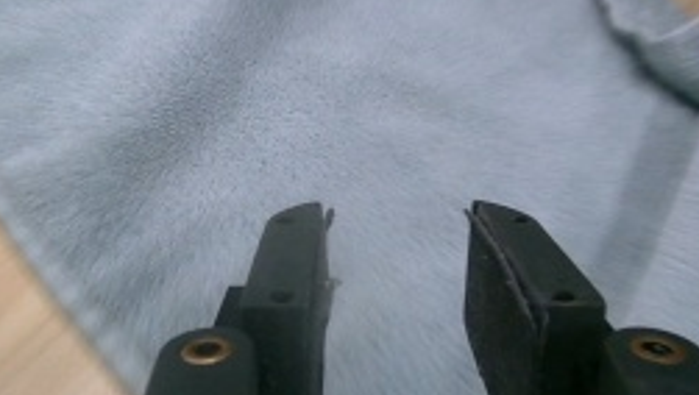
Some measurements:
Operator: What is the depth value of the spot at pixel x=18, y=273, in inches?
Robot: 6.0in
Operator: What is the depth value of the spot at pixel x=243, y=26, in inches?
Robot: 9.5in
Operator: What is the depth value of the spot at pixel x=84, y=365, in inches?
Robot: 5.6in
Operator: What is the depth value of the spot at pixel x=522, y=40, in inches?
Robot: 11.3in
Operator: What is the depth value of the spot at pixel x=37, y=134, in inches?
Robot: 7.1in
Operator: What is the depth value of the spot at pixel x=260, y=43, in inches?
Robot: 9.4in
